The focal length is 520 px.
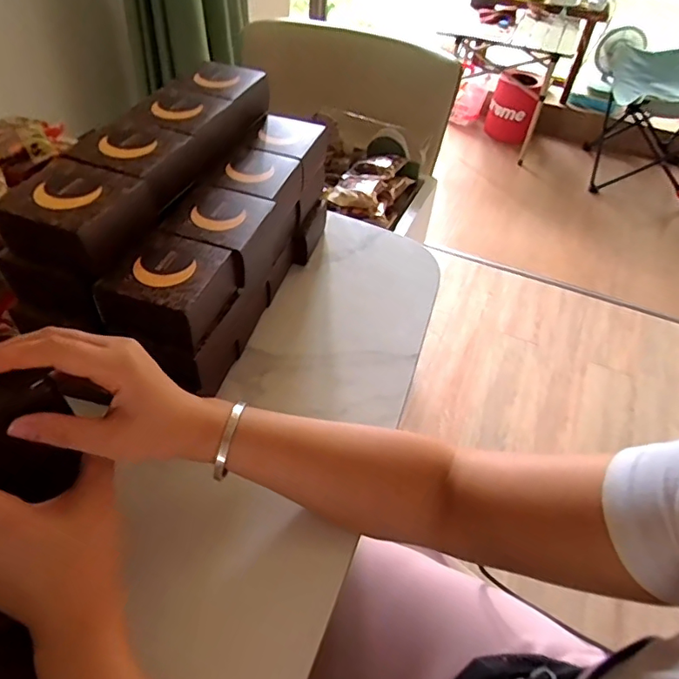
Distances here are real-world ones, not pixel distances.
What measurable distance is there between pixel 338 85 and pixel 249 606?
0.96 metres

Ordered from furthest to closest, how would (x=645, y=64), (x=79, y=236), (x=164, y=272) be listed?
(x=645, y=64), (x=164, y=272), (x=79, y=236)

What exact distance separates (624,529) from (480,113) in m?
2.30

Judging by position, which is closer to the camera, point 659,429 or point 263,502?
point 263,502

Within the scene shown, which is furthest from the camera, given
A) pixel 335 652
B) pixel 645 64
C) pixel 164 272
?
pixel 645 64

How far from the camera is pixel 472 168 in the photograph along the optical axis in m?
2.03

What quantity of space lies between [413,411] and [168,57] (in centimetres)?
112.7

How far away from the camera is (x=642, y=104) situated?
1708mm

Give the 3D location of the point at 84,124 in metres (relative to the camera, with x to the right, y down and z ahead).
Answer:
(-0.650, -0.550, 1.324)

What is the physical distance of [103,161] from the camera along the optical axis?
45.3cm

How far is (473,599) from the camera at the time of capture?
1.902 ft

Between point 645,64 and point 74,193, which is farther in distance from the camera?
point 645,64

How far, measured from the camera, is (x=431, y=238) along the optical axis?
186.0 centimetres

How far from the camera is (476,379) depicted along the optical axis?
4.812 ft

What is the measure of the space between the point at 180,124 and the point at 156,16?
1038 millimetres

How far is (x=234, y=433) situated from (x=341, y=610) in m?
0.32

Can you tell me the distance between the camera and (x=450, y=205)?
6.322 ft

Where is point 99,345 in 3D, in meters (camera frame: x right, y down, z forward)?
(-0.153, 0.004, 0.331)

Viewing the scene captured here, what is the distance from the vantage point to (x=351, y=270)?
25.74 inches

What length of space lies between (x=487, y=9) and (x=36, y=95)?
1.59 metres

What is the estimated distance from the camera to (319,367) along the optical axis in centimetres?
55.1

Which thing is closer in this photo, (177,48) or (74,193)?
(74,193)

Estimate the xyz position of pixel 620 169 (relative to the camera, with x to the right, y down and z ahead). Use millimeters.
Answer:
(1112, -674, 2067)
